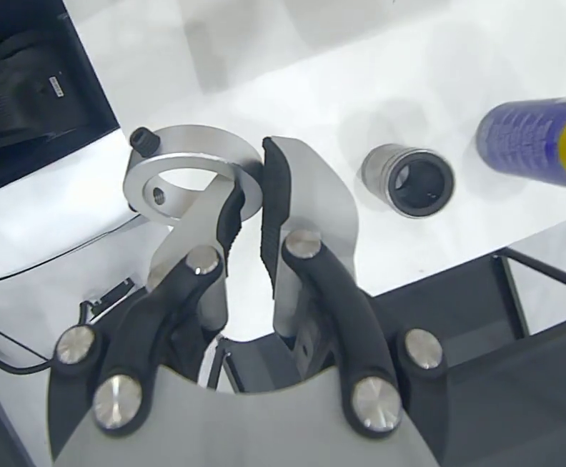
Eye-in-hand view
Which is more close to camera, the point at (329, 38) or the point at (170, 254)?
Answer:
The point at (170, 254), by the look of it.
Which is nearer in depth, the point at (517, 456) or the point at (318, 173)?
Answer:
The point at (318, 173) is closer to the camera.
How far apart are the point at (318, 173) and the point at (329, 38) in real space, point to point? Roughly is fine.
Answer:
Best guess: 229 millimeters.
